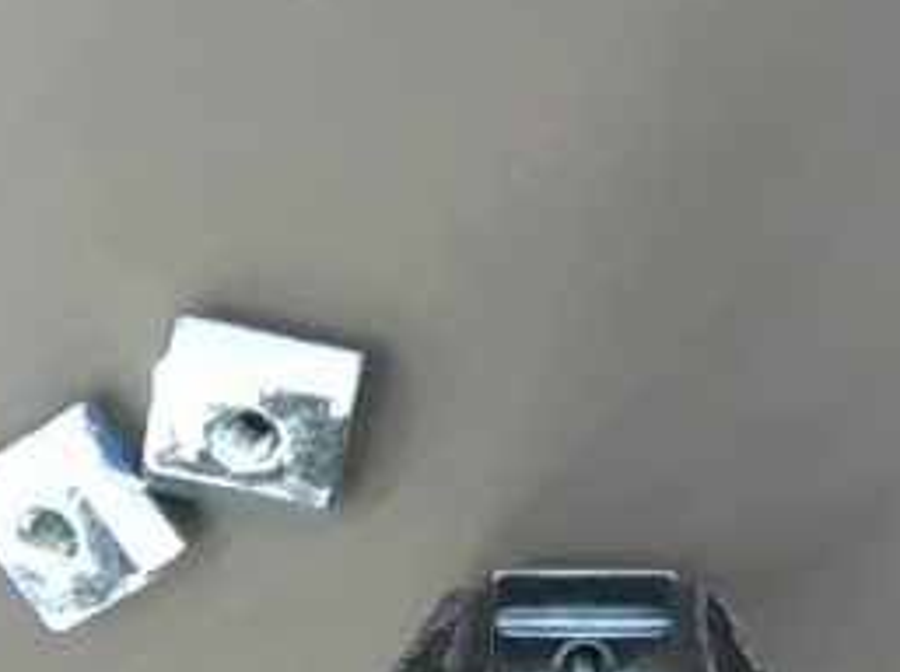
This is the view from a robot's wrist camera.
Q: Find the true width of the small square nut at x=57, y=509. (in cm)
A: It measures about 1.7 cm.
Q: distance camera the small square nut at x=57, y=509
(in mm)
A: Estimated at 143 mm.
